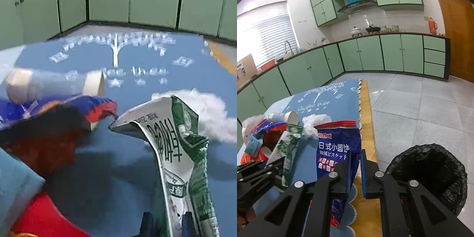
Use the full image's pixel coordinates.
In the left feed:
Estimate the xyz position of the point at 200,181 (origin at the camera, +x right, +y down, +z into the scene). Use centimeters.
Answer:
(4.2, 3.2, 11.3)

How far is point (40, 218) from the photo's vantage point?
95mm

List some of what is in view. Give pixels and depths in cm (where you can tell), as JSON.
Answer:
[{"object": "white tissue", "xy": [220, 122], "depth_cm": 16.1}, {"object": "blue wrapper", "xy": [20, 118]}, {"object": "paper cup", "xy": [54, 83], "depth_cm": 17.7}]

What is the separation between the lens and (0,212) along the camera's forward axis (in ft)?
0.279

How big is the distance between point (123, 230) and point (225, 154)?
10.8 centimetres

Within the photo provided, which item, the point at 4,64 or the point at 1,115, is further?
the point at 4,64

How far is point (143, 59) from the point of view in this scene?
1.093 ft

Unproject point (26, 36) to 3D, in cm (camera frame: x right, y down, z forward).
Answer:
(-72.9, -65.0, 166.3)

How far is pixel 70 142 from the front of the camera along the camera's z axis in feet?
0.499

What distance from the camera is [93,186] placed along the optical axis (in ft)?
0.549

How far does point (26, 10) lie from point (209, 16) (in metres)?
1.450

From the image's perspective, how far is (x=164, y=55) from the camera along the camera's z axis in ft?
1.132

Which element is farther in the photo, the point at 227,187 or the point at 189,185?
the point at 227,187

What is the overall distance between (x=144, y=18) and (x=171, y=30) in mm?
275

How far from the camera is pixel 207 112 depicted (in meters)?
0.168

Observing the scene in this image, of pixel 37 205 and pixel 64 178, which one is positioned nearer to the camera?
pixel 37 205

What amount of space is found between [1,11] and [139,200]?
1.684m

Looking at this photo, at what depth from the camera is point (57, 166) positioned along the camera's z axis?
0.497 ft
